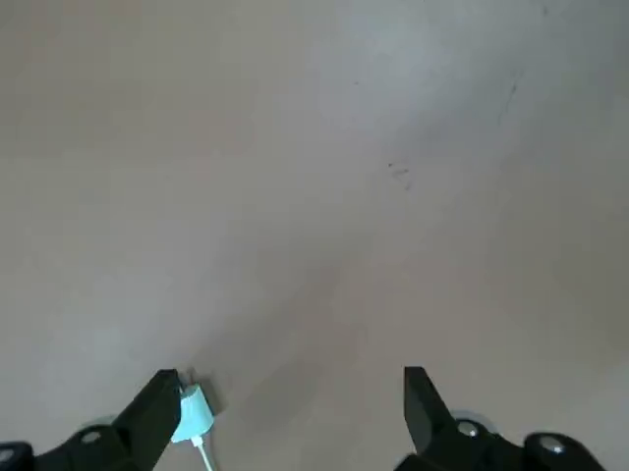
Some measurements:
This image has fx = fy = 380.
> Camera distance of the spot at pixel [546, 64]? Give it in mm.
343 millimeters
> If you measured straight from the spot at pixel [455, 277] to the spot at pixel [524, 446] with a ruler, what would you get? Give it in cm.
29.3 centimeters
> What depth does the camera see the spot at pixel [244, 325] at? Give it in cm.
38.7 centimeters
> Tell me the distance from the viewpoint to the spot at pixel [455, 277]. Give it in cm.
37.6 centimeters
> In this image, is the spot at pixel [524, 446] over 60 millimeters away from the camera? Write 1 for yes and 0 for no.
1
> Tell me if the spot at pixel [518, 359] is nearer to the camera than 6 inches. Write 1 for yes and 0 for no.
0
